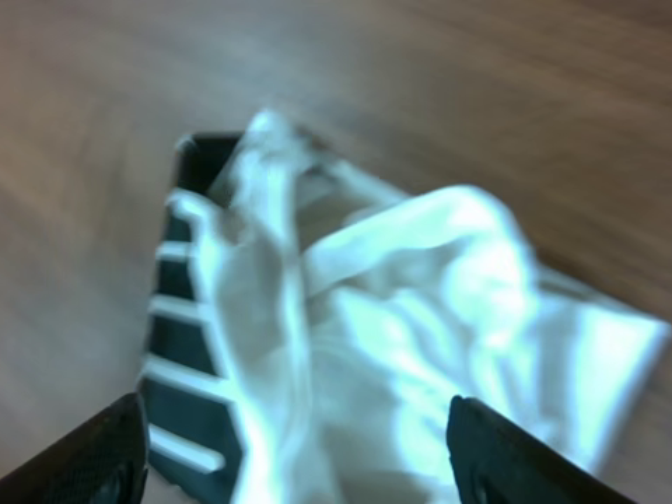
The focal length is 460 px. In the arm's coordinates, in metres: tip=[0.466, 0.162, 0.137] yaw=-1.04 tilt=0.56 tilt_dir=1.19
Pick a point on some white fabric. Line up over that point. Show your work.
White fabric: pixel (382, 305)
Where the gripper would land: (399, 332)
Error right in the picture ≈ -0.008 m
Error up in the picture ≈ 0.010 m
Picture right, in the arm's axes = (cos(yaw), sin(yaw)) = (cos(-1.04), sin(-1.04)) = (0.506, -0.862)
Picture up, in the arm's axes = (-sin(yaw), cos(yaw)) = (0.862, 0.506)
Move = error right * picture right + error up * picture up = -0.008 * (0.506, -0.862) + 0.010 * (0.862, 0.506) = (0.005, 0.012) m
New position = tip + move = (0.466, 0.162) + (0.005, 0.012) = (0.471, 0.174) m
Distance to move = sqrt(0.005^2 + 0.012^2) = 0.013 m
Lined up before the move (within 0.02 m)? 0.013 < 0.02, so yes
